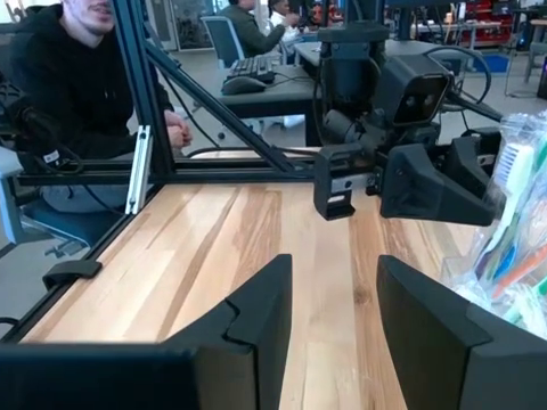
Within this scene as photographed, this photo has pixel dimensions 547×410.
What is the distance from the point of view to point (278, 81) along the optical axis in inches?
43.57

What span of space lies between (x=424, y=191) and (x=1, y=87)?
2.294 ft

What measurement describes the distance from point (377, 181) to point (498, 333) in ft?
0.743

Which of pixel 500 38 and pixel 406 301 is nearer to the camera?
pixel 406 301

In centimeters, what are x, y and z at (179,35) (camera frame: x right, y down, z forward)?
(-120.3, -218.0, 484.8)

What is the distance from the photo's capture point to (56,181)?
2.340ft

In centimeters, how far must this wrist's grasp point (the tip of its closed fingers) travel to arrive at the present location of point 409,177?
18.4

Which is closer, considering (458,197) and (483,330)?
(483,330)

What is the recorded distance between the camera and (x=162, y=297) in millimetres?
406

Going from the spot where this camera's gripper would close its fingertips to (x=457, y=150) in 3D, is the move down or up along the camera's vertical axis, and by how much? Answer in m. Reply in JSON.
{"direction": "up", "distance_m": 0.061}

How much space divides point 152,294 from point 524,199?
0.363 metres

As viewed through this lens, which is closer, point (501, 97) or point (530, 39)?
point (501, 97)

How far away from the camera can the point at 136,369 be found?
0.120 feet

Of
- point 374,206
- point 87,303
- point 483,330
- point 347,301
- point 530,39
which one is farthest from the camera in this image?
point 530,39

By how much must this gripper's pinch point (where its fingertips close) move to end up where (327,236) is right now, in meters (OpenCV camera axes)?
(0.054, 0.023, 0.379)

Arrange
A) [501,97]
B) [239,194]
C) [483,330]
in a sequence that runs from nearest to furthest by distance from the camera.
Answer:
[483,330] < [239,194] < [501,97]

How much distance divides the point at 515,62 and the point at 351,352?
6453 millimetres

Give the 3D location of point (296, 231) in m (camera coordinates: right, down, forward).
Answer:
(0.032, 0.036, 0.502)

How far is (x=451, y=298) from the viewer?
0.243 ft

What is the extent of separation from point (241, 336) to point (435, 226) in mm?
479

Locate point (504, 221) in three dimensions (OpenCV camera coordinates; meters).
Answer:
(0.165, 0.012, 0.252)

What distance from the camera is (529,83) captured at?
4770 millimetres

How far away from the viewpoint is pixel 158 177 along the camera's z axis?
0.672 meters

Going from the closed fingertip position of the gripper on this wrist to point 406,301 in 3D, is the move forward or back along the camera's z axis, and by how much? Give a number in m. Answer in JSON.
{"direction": "back", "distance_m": 0.028}

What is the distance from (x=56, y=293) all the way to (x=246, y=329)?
44.3 centimetres

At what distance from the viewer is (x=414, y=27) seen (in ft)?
4.509

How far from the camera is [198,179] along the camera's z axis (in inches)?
26.38
